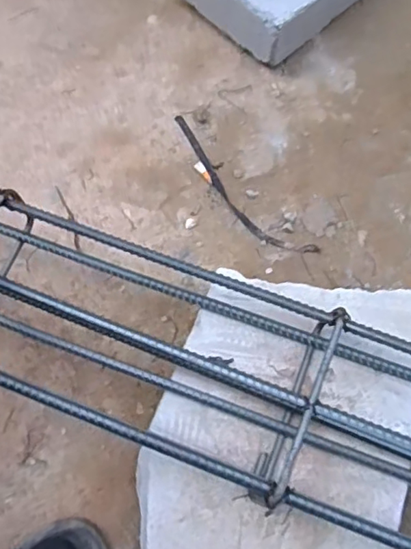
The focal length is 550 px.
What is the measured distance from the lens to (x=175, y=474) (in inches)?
17.32

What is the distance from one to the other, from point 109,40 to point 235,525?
546 mm

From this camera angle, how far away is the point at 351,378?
45.5cm

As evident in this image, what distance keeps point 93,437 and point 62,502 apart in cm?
5.6

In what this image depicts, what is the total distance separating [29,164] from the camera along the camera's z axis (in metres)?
0.62

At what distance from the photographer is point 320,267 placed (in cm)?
57.4

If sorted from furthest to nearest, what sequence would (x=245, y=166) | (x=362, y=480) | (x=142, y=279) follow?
(x=245, y=166), (x=142, y=279), (x=362, y=480)

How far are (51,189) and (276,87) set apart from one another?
0.930 ft

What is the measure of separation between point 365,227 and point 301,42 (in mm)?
236

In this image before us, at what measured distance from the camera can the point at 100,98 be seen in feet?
2.11

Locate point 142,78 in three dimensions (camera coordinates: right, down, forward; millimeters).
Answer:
(-76, -238, 646)

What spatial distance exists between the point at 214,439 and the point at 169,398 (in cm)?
4.7

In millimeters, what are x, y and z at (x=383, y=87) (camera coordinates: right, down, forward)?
(214, -224, 624)

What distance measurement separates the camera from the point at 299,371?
18.13 inches

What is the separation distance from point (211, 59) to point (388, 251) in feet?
1.02

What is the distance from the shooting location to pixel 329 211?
590 millimetres

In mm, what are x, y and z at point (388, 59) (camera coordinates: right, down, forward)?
(225, -263, 633)

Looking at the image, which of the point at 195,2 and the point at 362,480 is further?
the point at 195,2

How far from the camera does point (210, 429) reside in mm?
450

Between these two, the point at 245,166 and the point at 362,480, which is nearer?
the point at 362,480

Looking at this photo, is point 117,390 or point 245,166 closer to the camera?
point 117,390

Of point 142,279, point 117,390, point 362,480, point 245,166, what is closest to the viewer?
point 362,480

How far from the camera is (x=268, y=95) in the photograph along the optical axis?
623 mm
